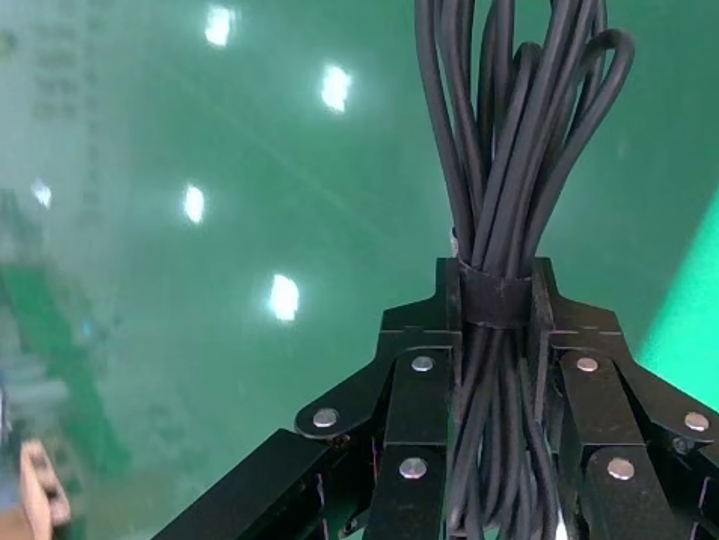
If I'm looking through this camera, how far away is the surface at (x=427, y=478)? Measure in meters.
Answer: Its depth is about 0.092 m.
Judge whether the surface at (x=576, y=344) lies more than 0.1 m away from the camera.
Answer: yep
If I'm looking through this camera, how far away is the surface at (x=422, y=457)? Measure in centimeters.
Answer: The surface at (x=422, y=457) sits about 9.6 cm away.
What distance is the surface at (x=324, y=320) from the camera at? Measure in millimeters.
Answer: The camera is 693 mm from the surface at (x=324, y=320).
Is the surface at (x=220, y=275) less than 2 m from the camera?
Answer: yep
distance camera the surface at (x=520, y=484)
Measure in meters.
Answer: It's about 0.154 m away.
